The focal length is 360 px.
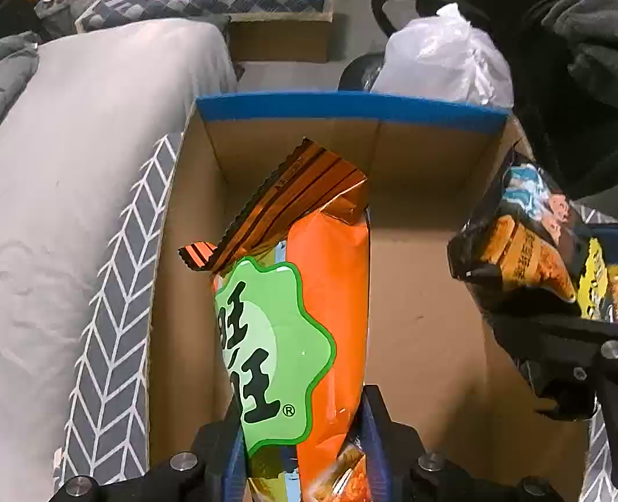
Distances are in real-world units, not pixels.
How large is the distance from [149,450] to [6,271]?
721 millimetres

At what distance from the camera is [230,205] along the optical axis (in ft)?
0.990

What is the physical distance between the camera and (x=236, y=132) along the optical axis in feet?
0.815

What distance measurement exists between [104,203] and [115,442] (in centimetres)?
54.1

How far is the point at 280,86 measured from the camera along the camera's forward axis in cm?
137.9

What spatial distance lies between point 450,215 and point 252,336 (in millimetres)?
262

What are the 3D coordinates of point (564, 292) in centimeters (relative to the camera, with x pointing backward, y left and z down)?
(-9.0, -7.9, 1.0)

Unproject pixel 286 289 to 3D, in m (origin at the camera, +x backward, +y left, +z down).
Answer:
(-0.092, 0.006, 0.010)

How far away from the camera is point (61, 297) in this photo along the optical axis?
21.44 inches

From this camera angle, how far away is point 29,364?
48.8 centimetres

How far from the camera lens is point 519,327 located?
102mm

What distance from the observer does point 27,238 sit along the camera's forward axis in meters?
0.591

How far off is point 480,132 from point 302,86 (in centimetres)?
129.9

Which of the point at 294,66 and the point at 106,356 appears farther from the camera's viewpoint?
the point at 294,66

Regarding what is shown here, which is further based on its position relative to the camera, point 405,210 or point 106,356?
point 405,210

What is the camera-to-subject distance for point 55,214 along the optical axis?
611mm

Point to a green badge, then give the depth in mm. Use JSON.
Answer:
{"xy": [306, 328], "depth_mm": 87}

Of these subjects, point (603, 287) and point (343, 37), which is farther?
point (343, 37)
